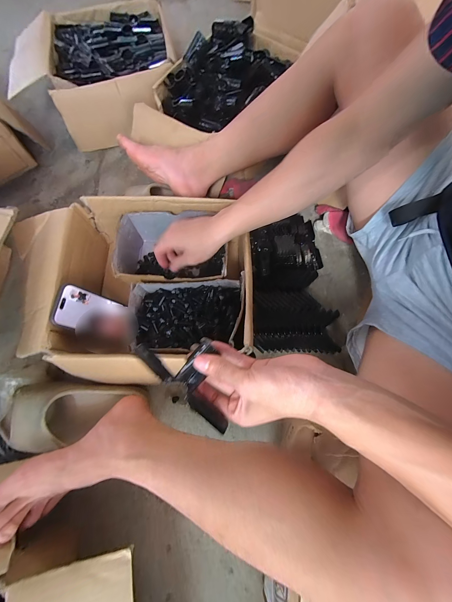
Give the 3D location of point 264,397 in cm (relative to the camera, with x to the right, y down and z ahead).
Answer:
(3.6, 8.9, 21.8)

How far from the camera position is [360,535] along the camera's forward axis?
0.220 metres

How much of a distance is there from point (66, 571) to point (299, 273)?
1.897ft

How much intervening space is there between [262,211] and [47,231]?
388 millimetres

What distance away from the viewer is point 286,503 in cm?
25.1

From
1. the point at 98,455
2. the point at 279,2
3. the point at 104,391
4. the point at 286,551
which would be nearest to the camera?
the point at 286,551

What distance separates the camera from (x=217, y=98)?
553 millimetres

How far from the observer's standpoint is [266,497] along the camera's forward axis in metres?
0.260

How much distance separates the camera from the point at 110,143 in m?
0.663

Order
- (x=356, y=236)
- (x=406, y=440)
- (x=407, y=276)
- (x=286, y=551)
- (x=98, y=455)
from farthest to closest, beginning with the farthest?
(x=356, y=236), (x=407, y=276), (x=98, y=455), (x=286, y=551), (x=406, y=440)

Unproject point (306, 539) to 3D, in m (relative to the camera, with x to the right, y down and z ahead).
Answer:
(0.077, 0.230, 0.229)

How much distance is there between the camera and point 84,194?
0.623 m

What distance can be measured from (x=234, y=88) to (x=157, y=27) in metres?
0.427

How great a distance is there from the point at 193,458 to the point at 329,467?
7.32 inches

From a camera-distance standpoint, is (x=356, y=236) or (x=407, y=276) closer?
(x=407, y=276)

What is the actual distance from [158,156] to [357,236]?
1.489 feet

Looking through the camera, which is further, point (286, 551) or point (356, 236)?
point (356, 236)

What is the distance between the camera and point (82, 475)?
0.322 meters

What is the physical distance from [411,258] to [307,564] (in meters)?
0.422

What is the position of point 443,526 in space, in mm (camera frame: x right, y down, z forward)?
(193, 201, 210)

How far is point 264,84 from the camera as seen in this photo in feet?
1.828

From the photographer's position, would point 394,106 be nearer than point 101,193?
Yes

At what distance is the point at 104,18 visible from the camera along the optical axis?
0.680m
